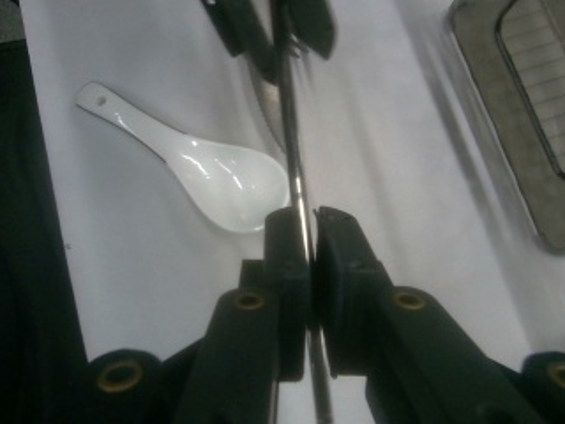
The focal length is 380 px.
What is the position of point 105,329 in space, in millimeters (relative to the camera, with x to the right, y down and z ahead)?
(-90, 60, 192)

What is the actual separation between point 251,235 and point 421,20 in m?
0.16

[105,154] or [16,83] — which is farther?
[16,83]

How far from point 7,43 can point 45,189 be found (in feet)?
0.61

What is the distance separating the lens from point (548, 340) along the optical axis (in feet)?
0.64

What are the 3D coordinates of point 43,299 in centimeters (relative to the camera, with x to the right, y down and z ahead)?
(-14.7, 5.4, 23.0)

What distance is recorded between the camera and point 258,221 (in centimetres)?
18.0

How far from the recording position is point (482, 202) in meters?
0.20

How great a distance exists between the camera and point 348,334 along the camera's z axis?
7.2cm

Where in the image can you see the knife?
(297, 168)

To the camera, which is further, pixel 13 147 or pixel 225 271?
pixel 13 147

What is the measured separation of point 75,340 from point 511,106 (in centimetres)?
26.8

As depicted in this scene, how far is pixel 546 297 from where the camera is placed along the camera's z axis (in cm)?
19.7

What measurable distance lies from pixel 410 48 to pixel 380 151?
0.208ft

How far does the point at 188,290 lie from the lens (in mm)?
195

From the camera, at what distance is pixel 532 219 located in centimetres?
20.3

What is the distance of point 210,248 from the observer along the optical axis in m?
0.20

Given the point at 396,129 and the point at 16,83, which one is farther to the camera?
the point at 16,83
